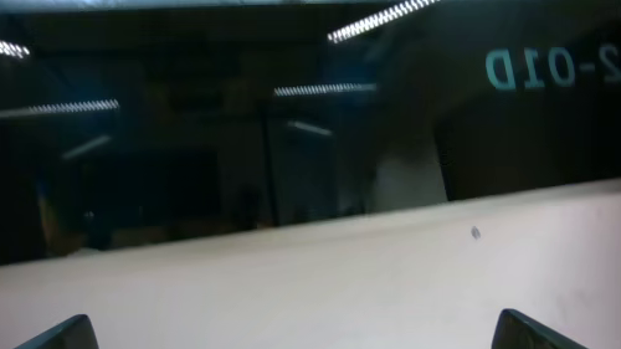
Depth estimate for the spot at column 529, row 128, please. (Unit: centimetres) Round it.
81 cm
Let me know whether the spot at column 184, row 298 is farther from the camera than 30 cm. Return a boolean.
true
Let me know the depth of the spot at column 581, row 149. (Unit: centimetres) Round it.
83 cm
distance from the spot at column 581, row 149 to the spot at column 349, row 152 in centimetres? Round it.
49 cm
Estimate the real-world distance between the spot at column 548, row 311 and the spot at column 590, row 290. (Unit: centimetres) Round it.
10 cm
